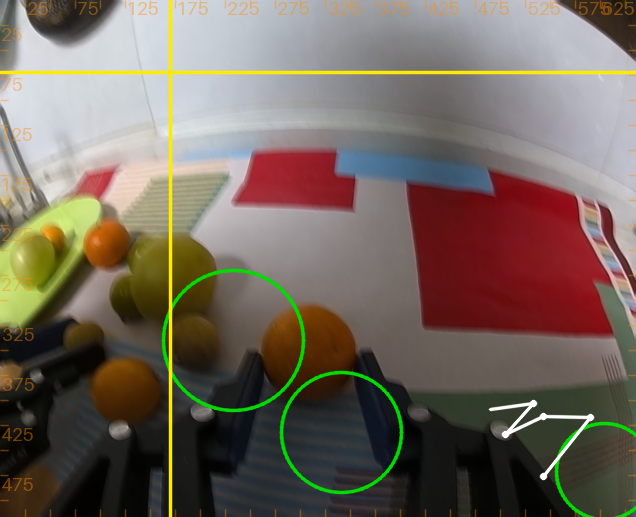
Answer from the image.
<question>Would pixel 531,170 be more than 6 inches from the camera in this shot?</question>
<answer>yes</answer>
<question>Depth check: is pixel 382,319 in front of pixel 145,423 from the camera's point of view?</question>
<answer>no</answer>
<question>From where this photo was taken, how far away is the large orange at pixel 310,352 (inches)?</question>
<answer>4.1</answer>
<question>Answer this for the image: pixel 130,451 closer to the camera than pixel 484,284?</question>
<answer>yes</answer>
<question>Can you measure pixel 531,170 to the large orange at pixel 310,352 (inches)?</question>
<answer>12.2</answer>
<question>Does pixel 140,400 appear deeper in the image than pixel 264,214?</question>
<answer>no</answer>
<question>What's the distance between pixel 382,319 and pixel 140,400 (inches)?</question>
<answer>5.2</answer>
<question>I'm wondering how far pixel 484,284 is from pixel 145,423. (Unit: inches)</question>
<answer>8.6</answer>
